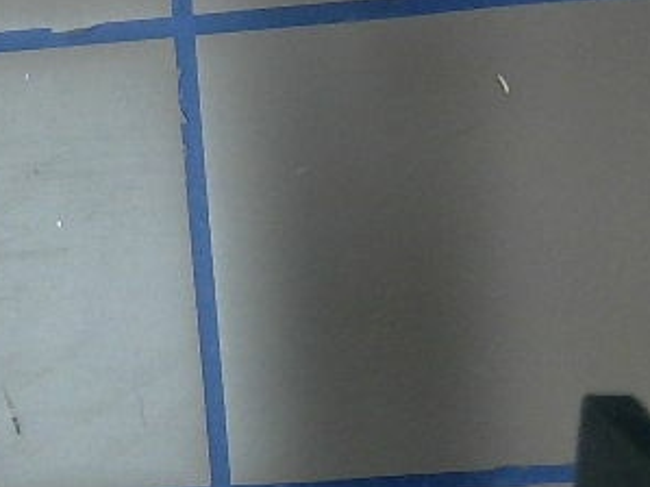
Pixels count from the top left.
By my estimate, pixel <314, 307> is 507 millimetres from the camera.
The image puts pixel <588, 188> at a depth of 505 millimetres.
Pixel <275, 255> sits 502 millimetres from the camera.
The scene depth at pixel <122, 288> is 501 millimetres.
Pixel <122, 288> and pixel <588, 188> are 232 millimetres apart.
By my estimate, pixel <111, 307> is 502 millimetres from the camera.
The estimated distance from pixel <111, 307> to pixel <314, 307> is 101 millimetres.
